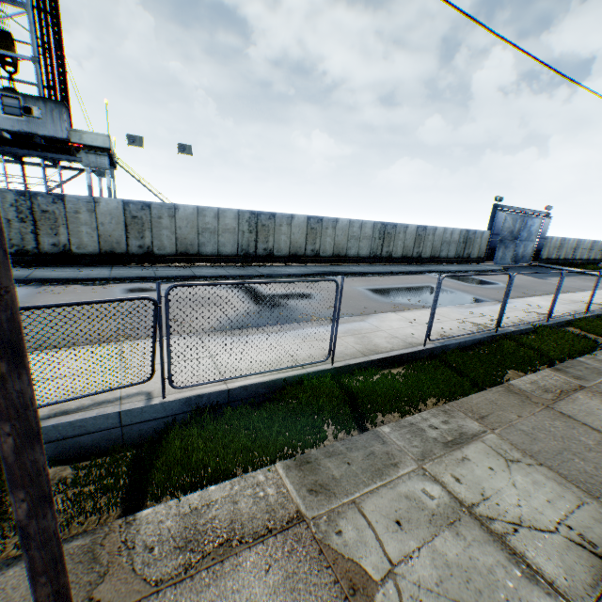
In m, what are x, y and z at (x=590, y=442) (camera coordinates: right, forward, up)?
(5.19, 5.40, -2.54)

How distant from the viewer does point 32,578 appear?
2137 mm

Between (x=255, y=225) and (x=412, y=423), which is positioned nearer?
(x=412, y=423)

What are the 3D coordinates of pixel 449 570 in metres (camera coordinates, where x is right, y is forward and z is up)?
(1.57, 3.20, -2.86)

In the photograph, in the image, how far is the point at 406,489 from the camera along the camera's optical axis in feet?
13.5

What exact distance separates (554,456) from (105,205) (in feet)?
62.1

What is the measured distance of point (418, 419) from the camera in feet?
18.4

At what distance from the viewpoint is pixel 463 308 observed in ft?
44.4

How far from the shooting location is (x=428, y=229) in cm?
2689

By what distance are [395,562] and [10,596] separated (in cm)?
365

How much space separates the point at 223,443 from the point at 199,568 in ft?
5.96

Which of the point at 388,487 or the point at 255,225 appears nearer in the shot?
the point at 388,487

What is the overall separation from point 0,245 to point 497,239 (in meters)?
38.5

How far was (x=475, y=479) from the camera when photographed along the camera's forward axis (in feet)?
14.4

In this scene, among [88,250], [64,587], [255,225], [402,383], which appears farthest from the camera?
[255,225]

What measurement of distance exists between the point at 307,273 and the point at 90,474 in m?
15.4

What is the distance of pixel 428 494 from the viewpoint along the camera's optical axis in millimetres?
4078

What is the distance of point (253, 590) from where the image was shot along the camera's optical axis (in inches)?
114

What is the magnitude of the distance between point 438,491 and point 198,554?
123 inches

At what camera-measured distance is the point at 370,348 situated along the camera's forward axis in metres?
8.52

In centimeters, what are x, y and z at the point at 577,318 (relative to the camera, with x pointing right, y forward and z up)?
(1265, 1379, -80)

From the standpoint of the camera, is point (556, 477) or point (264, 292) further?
point (264, 292)

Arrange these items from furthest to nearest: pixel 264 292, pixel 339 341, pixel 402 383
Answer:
pixel 264 292 > pixel 339 341 > pixel 402 383
